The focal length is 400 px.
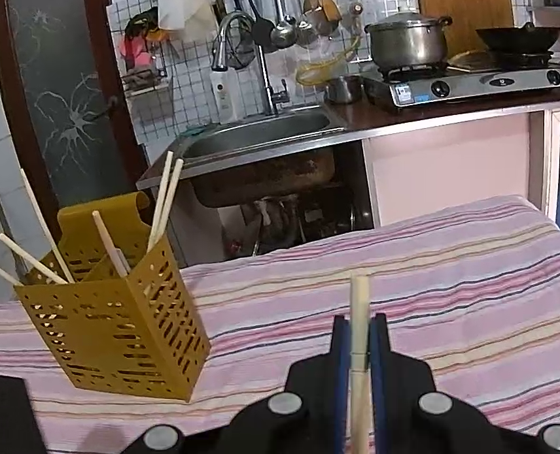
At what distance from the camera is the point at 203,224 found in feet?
4.433

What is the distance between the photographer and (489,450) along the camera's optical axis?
0.192 feet

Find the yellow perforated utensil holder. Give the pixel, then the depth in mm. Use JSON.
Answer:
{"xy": [119, 321], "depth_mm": 299}

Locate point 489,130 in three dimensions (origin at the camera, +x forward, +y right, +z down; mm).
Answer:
(1065, 620, -295)

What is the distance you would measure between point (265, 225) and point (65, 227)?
1.194m

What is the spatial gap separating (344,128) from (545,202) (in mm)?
725

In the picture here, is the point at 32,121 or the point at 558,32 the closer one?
the point at 558,32

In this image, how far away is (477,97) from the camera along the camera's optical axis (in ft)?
3.434

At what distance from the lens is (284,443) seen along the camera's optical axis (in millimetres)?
73

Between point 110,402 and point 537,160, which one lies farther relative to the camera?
point 537,160

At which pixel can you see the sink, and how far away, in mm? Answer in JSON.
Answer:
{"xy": [258, 132], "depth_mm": 1240}

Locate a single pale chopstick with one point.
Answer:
(360, 419)

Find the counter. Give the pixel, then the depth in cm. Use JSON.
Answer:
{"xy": [487, 106], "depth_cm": 99.0}

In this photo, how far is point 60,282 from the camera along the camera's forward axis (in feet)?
0.982

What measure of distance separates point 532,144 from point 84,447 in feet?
4.378

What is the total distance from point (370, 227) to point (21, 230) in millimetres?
1673

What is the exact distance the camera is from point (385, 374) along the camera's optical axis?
0.292ft

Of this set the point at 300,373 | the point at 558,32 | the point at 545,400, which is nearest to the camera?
the point at 300,373

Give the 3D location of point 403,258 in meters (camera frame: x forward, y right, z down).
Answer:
(0.427, 0.134, 0.035)

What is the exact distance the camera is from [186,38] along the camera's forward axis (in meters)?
1.287

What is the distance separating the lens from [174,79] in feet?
4.798
